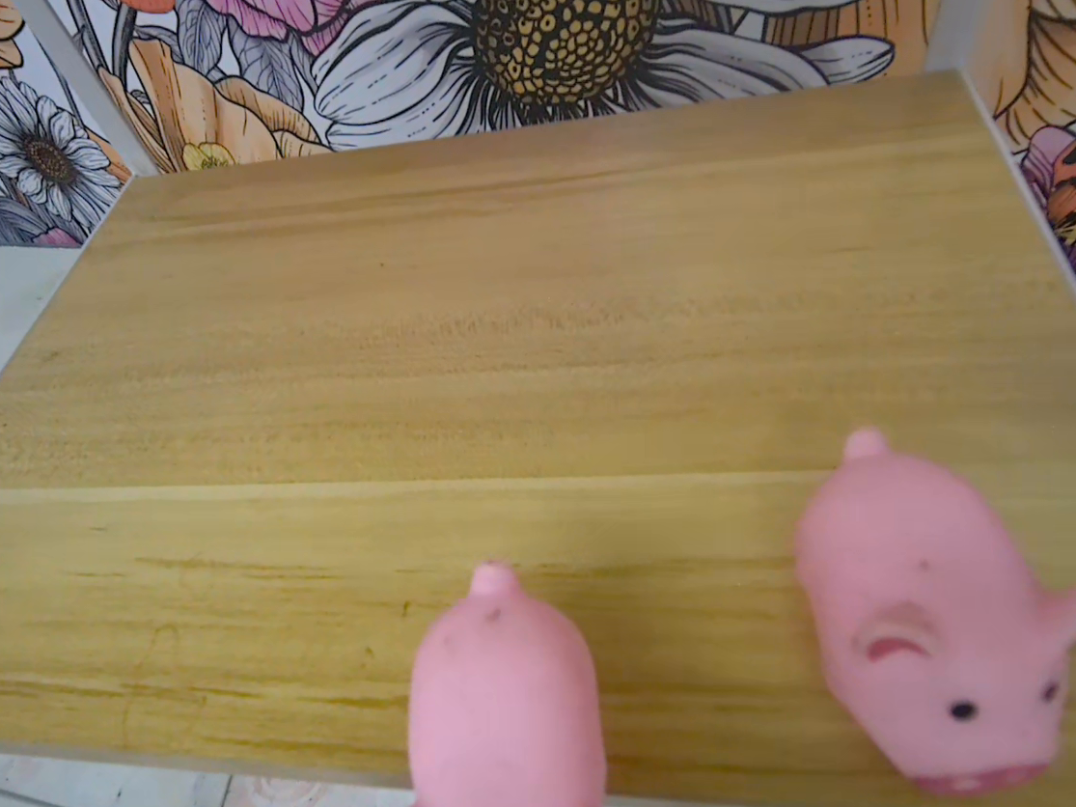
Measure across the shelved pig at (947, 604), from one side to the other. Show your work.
True size ~ 3.5 cm
Edges: (868, 737), (999, 518)
Apparent size = sqrt((999 - 868)**2 + (737 - 518)**2) = 255 px
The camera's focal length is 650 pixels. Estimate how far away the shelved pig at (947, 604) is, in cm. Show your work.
Depth = focal length * true size / apparent size = 650 * 3.5 / 255 = 8.9 cm
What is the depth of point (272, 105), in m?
0.434
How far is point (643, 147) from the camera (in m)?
0.203
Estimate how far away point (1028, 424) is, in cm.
12.9
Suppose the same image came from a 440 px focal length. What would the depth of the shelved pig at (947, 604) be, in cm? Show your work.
Depth = focal length * true size / apparent size = 440 * 3.5 / 255 = 6.0 cm
